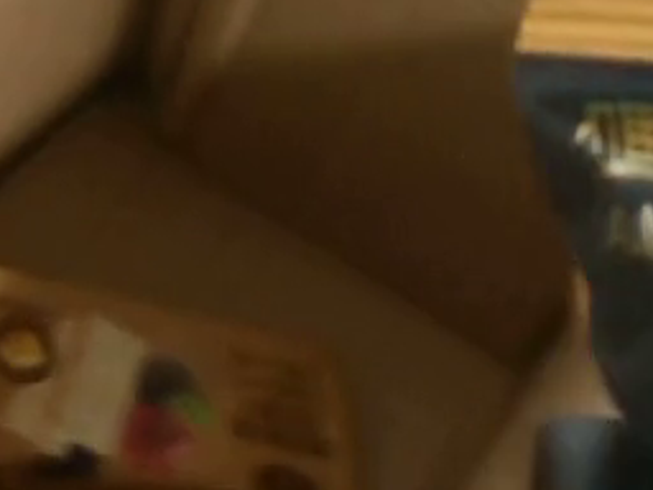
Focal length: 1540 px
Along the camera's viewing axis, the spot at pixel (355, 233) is 19.4 inches out.
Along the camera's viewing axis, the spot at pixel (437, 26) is 16.9 inches out.
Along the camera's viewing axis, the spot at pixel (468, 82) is 17.2 inches out.
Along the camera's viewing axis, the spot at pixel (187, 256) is 19.0 inches out.
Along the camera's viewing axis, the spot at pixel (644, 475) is 3.9 inches out.
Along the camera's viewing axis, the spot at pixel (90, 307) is 17.4 inches out.
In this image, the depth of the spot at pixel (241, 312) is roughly 18.7 inches.
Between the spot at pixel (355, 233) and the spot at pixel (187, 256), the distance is 2.1 inches.
